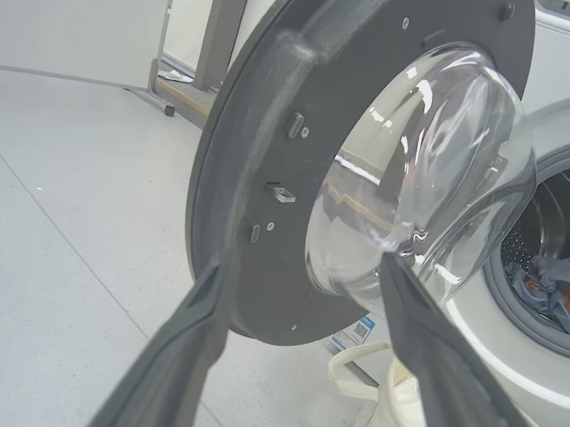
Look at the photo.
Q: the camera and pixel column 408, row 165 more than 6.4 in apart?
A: yes
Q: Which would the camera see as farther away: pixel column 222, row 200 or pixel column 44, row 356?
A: pixel column 44, row 356
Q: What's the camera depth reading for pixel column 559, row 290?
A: 22.6 in
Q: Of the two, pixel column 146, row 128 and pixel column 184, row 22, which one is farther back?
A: pixel column 184, row 22
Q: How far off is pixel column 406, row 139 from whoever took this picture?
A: 9.8 in
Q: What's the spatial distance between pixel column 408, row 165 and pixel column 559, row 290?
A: 21.0 in
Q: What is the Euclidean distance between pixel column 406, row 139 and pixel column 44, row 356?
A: 26.9 in
